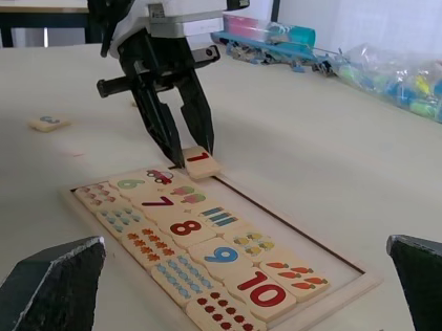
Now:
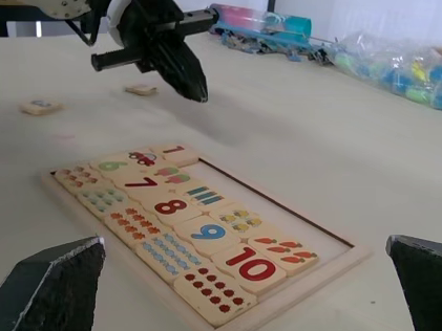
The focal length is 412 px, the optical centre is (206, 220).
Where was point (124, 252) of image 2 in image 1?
[139, 274]
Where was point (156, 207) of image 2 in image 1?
[172, 228]
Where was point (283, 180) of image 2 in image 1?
[292, 200]
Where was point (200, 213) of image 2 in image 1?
[214, 234]
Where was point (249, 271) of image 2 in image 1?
[260, 297]
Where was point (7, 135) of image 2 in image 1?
[18, 153]
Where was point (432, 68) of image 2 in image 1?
[436, 82]
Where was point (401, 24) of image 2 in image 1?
[405, 35]
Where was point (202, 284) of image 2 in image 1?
[213, 309]
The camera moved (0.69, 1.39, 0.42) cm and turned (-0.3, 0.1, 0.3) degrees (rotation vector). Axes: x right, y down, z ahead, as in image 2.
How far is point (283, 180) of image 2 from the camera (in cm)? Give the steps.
In image 1: (292, 200)
Lens distortion: small
With the camera's turn undone = (292, 200) rotated by (0.3, -0.1, -0.3) degrees = (291, 197)
Disparity in y = 197 − 180 = 17 px
Pixels from centre = 197 − 220 = -23 px
Depth = (focal length × move down − pixels from centre × move ahead) ÷ disparity = (412 × 1.39 − (-23) × 0.42) ÷ 17 = (572.68 − (-9.66)) ÷ 17 = 582.34 ÷ 17 = 34.3 cm
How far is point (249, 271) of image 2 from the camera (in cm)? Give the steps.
In image 1: (260, 297)
Lens distortion: small
With the camera's turn undone = (260, 297) rotated by (0.3, -0.1, -0.3) degrees = (260, 294)
Disparity in y = 294 − 271 = 23 px
Pixels from centre = 294 − 220 = 74 px
Depth = (focal length × move down − pixels from centre × move ahead) ÷ disparity = (412 × 1.39 − 74 × 0.42) ÷ 23 = (572.68 − 31.08) ÷ 23 = 541.6 ÷ 23 = 23.5 cm
